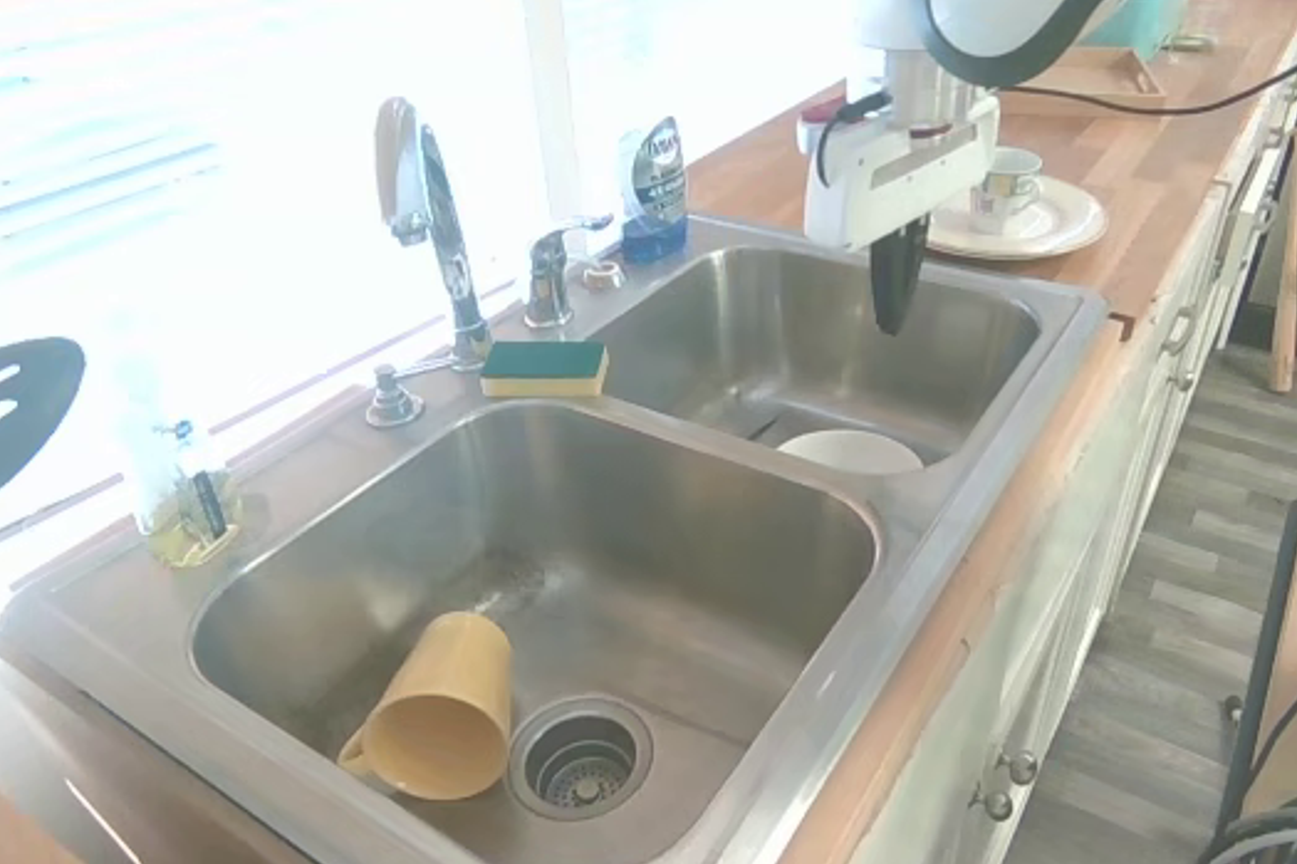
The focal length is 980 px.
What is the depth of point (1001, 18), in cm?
50.9
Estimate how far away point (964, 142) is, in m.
0.74
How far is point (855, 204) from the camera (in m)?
0.65
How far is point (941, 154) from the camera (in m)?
0.72
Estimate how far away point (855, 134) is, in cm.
65.0
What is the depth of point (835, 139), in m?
0.64
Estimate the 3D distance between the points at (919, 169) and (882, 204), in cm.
4.7
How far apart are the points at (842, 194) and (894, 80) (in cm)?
8.3
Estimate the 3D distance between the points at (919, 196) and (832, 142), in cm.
10.6
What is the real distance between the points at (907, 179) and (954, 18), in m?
0.18
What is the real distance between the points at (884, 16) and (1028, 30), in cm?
14.5
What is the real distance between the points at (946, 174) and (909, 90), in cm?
10.2
